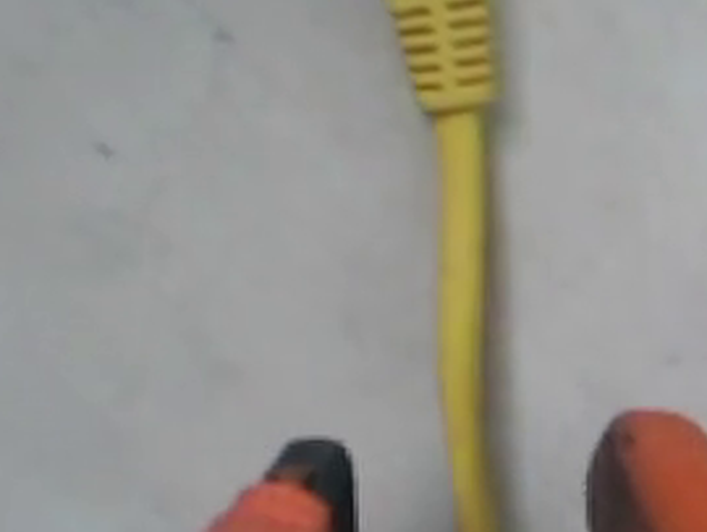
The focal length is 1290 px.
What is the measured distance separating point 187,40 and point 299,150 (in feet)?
0.06

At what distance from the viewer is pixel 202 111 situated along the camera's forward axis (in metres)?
0.14

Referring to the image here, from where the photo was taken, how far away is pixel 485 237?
14.3 cm

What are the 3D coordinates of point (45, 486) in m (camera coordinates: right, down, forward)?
(-0.035, 0.025, 0.153)

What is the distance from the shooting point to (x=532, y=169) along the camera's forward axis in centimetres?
14.1

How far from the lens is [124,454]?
0.498 ft

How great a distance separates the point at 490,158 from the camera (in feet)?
0.46

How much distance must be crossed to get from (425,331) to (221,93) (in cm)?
3.5

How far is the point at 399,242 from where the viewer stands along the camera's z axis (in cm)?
14.4

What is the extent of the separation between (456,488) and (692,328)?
3.2 cm

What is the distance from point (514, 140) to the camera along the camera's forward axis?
0.14 metres

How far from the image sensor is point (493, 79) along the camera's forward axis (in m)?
0.14

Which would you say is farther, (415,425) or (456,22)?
(415,425)

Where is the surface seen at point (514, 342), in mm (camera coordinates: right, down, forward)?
(18, 9, 146)

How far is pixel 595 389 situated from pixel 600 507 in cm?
3.0

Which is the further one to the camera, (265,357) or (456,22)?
(265,357)
